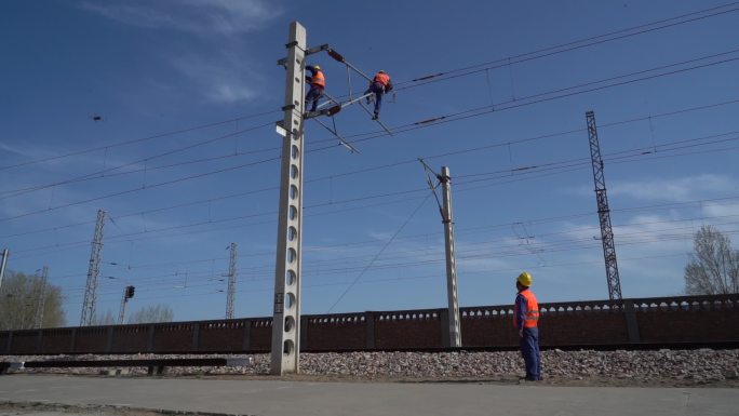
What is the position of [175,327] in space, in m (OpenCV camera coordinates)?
(-10.76, 6.65, 29.02)

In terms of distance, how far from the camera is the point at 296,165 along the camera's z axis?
40.7ft

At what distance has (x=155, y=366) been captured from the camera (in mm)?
12664

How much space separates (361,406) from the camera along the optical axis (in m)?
5.41

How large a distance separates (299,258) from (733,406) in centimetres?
864

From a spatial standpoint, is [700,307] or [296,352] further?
[700,307]

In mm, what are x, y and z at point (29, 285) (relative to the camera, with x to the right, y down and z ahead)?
(-40509, 9274, 62375)

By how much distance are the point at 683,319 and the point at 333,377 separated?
14.1m

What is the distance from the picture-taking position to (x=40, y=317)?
52.9m

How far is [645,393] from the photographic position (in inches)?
237

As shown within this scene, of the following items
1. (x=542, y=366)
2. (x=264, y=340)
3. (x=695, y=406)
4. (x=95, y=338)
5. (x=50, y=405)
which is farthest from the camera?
(x=95, y=338)

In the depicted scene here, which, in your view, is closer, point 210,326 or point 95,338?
point 210,326

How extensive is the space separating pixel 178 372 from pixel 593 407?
33.1 feet

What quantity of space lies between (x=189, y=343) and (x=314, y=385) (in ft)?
72.7

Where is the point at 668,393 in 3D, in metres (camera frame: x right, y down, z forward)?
(3.42, 2.13, 5.98)

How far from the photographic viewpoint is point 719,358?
9609 millimetres

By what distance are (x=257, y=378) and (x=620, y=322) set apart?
14.5 m

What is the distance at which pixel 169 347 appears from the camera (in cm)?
2895

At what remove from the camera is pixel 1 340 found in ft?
133

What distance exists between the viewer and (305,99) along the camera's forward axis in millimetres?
13414

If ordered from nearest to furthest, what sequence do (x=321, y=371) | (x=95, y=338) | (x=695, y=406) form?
(x=695, y=406)
(x=321, y=371)
(x=95, y=338)

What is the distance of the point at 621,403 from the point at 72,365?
12870 mm

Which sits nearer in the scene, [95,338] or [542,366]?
[542,366]
